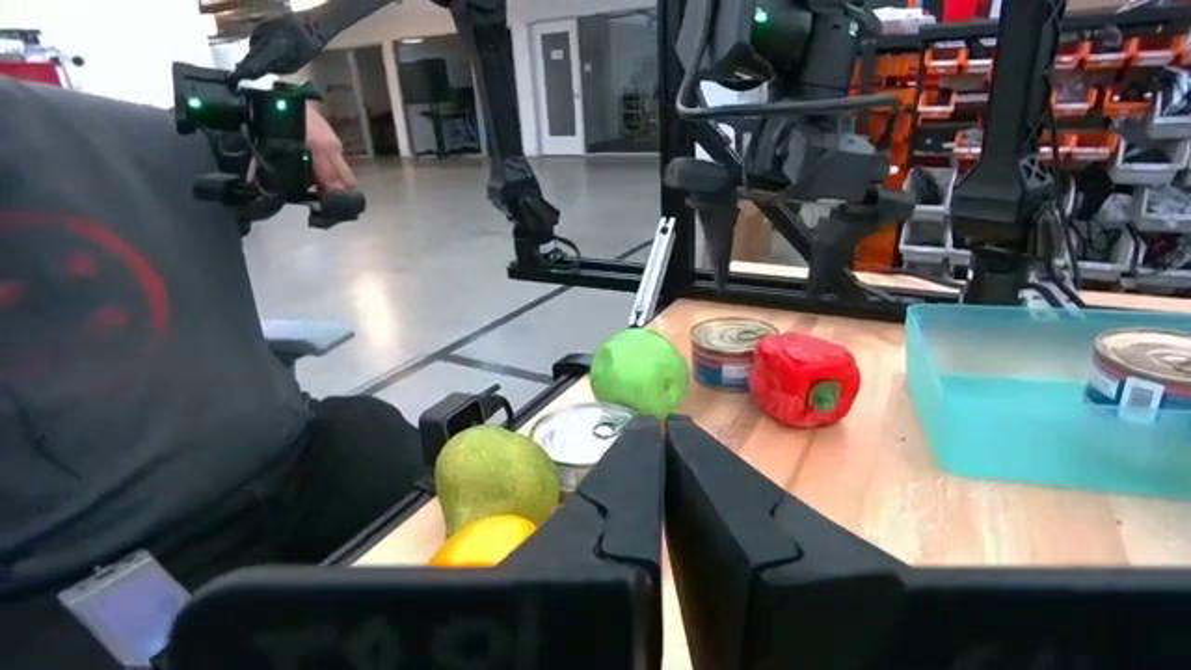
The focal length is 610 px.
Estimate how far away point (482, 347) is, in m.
2.71
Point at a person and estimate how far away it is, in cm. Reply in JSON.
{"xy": [129, 373], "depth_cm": 50.7}
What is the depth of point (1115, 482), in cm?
39.7
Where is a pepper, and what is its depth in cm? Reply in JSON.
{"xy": [802, 378], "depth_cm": 47.2}
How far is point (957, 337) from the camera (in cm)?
55.7
